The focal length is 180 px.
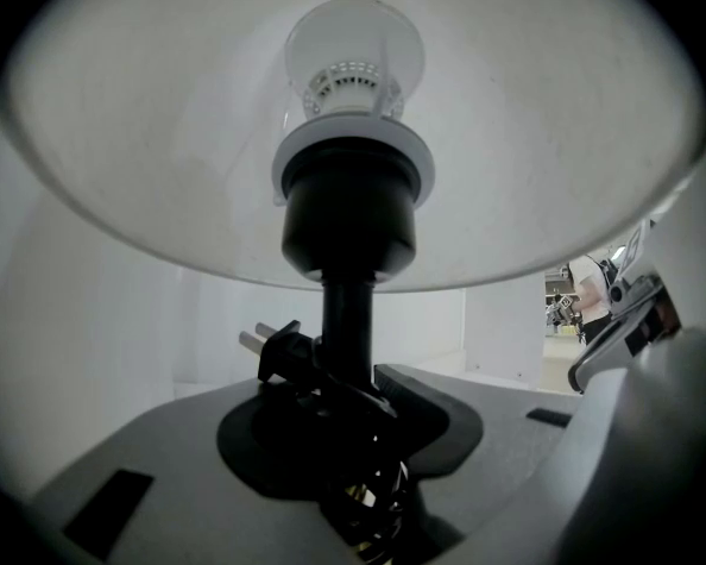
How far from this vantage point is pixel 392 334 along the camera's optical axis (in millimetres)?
354

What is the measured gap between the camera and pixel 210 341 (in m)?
0.196

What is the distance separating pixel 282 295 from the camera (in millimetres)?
253

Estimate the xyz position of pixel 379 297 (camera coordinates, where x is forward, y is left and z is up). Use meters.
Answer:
(0.344, -0.052, -0.030)

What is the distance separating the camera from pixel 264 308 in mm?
238

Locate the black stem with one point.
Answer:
(346, 325)

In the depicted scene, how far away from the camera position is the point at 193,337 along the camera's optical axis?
18.3 cm

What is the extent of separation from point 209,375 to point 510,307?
67.3cm

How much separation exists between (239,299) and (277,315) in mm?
59

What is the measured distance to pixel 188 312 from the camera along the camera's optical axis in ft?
0.602

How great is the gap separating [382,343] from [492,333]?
36.5 cm

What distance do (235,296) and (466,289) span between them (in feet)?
1.990

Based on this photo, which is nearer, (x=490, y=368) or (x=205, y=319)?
(x=205, y=319)

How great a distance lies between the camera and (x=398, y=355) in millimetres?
357

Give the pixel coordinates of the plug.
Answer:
(281, 349)

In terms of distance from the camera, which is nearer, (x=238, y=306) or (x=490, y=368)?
(x=238, y=306)

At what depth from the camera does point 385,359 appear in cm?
33.7

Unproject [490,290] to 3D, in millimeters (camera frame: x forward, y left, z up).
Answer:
(462, -410, -25)
